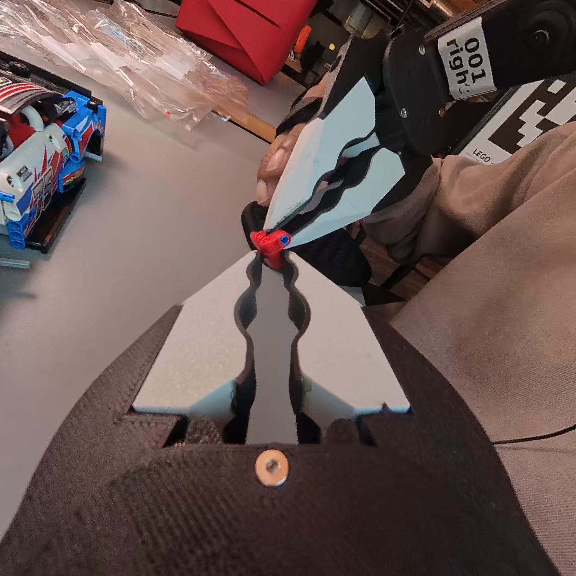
Of point x=142, y=415 and point x=74, y=54, the more distant from the viewpoint is point x=74, y=54.
Of point x=383, y=101 and point x=222, y=271, the more distant from the viewpoint is point x=222, y=271.
Of point x=339, y=278 and point x=557, y=561, the more distant from the viewpoint is point x=339, y=278.
Seen from the camera, point x=558, y=514 lies at a depth of 0.143 m.
